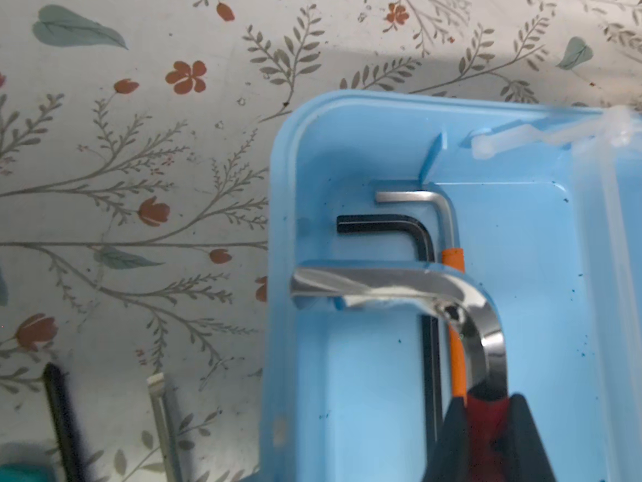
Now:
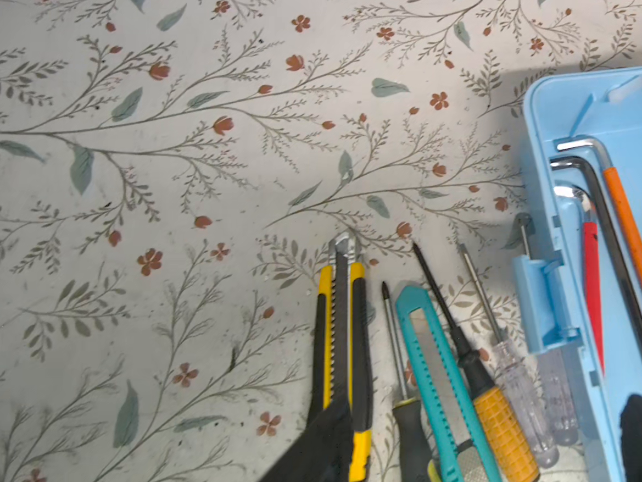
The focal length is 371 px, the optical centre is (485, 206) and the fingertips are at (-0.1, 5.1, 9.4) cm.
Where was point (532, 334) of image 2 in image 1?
out of view
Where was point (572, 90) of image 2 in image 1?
[406, 123]
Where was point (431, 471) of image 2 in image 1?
out of view
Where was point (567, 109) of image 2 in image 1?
[401, 146]
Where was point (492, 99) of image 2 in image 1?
[295, 92]
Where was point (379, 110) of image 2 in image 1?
[41, 72]
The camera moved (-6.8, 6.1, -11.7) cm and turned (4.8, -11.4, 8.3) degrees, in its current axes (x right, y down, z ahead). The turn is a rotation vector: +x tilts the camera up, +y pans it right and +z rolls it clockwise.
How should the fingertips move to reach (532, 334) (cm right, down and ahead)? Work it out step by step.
Match in image 1: out of view, so can't triangulate
Estimated depth: about 19.4 cm
Right of the camera: about 2.5 cm
Down from the camera: about 6.3 cm
From the fingertips = (right, down, depth) - fingertips = (2.5, 6.3, 19.4) - (-0.1, 5.1, 9.4) = (2.6, 1.2, 10.0) cm
If I closed now, would that point be between the fingertips? no
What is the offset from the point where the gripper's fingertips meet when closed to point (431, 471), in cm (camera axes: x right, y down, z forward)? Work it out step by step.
Match in image 1: out of view, so can't triangulate
Estimated depth: about 22.0 cm
Right of the camera: about -3.2 cm
Down from the camera: about 14.8 cm
From the fingertips = (right, down, depth) - fingertips = (-3.2, 14.8, 22.0) - (-0.1, 5.1, 9.4) = (-3.1, 9.7, 12.6) cm
If I closed now, would that point be between the fingertips? no
